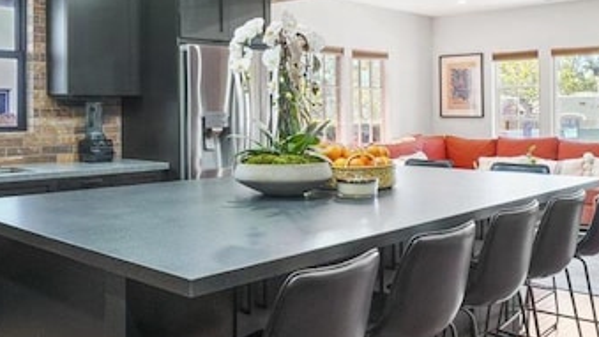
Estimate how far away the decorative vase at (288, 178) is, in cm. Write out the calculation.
Edge pixels: (235, 179), (332, 178)
Actual span ≈ 38.8 cm
Apparent span = √((332 - 235)² + (179 - 178)²) = 97 px
Focal length ≈ 650 px
Depth = focal length × actual span / apparent span = 650 × 38.8 / 97 = 260.0 cm
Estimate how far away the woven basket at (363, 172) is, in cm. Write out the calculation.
Edge pixels: (335, 179), (395, 176)
Actual span ≈ 25.1 cm
Apparent span = √((395 - 335)² + (179 - 176)²) = 60 px
Depth = focal length × actual span / apparent span = 650 × 25.1 / 60 = 271.9 cm
